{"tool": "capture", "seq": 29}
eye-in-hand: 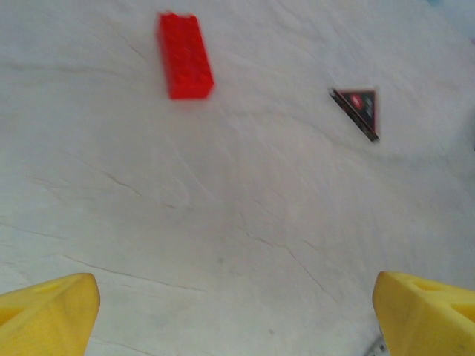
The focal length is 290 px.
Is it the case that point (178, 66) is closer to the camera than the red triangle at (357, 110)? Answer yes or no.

Yes.

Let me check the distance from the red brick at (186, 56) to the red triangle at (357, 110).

It comes to 18.1 centimeters.

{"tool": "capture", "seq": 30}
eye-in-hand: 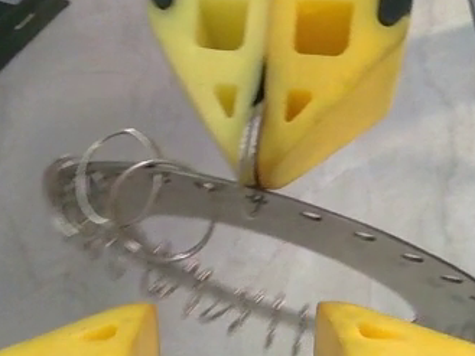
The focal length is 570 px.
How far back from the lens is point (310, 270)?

The depth is 34.8 centimeters.

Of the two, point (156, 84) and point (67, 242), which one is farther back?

I'd go with point (156, 84).

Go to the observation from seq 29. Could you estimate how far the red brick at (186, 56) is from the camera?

About 21.4 centimeters.

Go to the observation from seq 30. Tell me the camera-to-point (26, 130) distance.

Depth: 44.1 centimeters.

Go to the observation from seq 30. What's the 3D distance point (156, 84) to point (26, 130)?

Best guess: 10.8 centimeters.

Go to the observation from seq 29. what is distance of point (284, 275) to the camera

Around 21.6 centimeters.

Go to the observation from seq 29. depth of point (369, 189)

27.8 centimeters from the camera.

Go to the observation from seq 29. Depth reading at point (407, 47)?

It's about 38.5 centimeters away.

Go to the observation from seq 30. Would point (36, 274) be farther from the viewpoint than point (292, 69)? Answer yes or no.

Yes.

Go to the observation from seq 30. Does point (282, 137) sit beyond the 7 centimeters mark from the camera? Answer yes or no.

Yes.

